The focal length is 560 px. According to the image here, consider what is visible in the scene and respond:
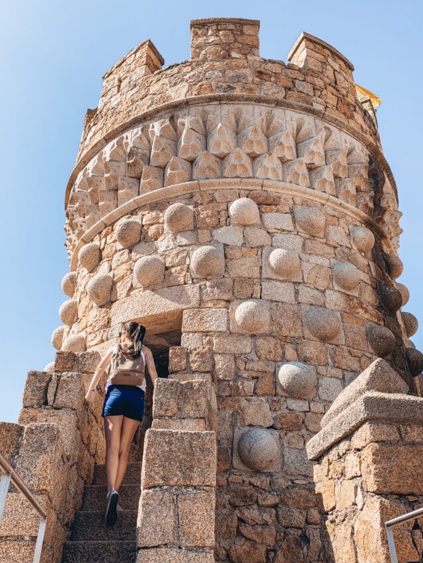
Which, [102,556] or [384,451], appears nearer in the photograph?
[384,451]

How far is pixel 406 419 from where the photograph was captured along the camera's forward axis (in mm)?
2919

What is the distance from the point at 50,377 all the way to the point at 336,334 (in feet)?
9.35

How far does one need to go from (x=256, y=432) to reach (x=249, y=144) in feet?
11.0

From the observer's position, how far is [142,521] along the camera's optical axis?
10.1 ft

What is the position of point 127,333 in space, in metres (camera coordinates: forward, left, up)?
(4.50, 0.68, -0.42)

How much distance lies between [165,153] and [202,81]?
113 centimetres

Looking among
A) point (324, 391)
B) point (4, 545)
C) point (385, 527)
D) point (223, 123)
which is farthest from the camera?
point (223, 123)

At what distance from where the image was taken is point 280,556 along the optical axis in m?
4.43

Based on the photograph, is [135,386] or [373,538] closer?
[373,538]

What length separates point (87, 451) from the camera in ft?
15.0

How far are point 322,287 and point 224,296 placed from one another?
1.09m

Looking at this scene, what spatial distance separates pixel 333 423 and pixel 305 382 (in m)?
1.74

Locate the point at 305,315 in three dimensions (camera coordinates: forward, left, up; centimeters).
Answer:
(565, -95, -34)

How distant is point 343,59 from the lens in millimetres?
8066

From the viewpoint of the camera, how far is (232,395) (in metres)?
5.16

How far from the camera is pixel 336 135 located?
23.2ft

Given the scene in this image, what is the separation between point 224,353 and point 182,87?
3590mm

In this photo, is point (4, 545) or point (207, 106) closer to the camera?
point (4, 545)

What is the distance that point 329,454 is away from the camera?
358 centimetres

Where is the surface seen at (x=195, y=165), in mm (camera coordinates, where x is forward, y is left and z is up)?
(6559, 190, 1358)

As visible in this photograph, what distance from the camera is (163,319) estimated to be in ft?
19.0

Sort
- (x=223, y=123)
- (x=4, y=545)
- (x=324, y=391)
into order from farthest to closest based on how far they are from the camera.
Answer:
(x=223, y=123) > (x=324, y=391) > (x=4, y=545)
